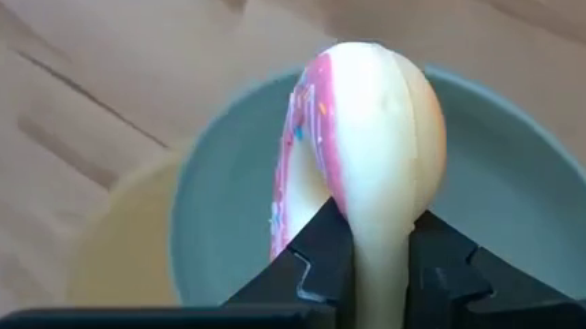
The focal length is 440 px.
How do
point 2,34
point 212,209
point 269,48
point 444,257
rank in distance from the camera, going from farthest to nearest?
point 2,34 > point 212,209 > point 269,48 > point 444,257

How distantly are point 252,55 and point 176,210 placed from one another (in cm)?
8.5

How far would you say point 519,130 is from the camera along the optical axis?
0.505 ft

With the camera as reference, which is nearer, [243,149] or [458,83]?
[458,83]

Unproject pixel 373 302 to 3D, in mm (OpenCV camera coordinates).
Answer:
(15, 26, 84)

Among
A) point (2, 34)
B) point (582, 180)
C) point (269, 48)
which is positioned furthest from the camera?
point (2, 34)

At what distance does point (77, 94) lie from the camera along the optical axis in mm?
241

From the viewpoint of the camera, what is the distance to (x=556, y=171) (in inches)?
5.98

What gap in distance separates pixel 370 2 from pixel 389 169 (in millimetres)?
104

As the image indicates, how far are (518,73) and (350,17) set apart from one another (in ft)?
0.22

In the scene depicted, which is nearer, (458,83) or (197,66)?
(458,83)

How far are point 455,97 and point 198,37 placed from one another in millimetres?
115

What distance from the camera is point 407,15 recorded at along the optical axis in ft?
0.53

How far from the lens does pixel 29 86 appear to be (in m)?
0.25

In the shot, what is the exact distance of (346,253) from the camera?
7.4 centimetres

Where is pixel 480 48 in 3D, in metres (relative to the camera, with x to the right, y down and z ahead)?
(0.068, -0.042, 0.153)

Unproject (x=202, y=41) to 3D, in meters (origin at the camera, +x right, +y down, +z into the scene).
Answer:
(-0.040, -0.055, 0.200)

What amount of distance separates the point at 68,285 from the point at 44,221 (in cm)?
4.2

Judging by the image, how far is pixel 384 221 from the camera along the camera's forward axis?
3.20 inches

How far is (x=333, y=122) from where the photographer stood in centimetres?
9.0

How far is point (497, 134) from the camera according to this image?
157mm

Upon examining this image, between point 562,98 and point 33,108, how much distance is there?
0.26m
